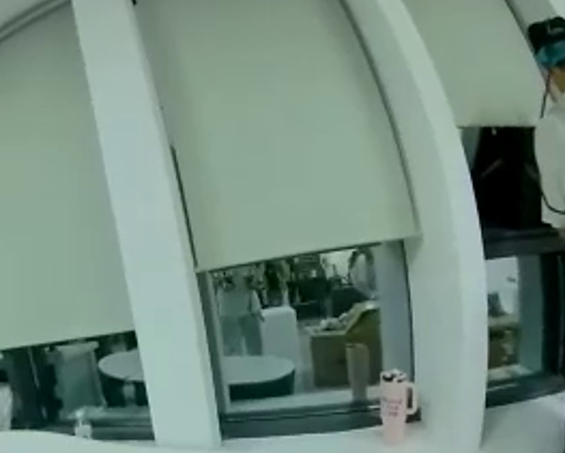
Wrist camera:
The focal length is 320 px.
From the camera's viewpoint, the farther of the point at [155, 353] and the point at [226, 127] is the point at [226, 127].
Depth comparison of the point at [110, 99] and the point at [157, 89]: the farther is the point at [157, 89].
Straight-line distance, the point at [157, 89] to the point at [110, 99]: twenty-two centimetres.
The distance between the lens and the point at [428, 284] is one hundred nineteen centimetres.
